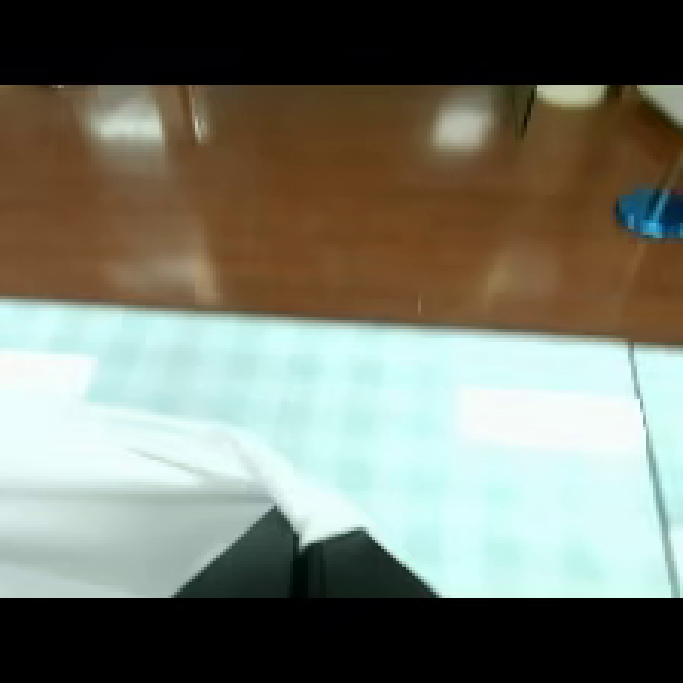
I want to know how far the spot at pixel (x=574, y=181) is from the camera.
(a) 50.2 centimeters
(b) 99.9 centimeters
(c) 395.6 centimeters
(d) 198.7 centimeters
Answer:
b
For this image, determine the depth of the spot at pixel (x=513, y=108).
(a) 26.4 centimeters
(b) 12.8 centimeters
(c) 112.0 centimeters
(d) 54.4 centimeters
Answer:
c
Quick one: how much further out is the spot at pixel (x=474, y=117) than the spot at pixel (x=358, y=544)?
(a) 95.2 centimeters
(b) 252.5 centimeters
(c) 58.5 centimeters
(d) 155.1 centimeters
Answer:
a
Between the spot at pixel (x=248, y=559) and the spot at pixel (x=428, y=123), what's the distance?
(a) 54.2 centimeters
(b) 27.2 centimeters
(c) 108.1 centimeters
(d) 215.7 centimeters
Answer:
c
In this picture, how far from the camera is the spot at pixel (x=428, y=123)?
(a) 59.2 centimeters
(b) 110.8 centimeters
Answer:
b
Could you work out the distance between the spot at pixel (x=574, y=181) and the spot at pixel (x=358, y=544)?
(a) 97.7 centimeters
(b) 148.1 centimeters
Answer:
a
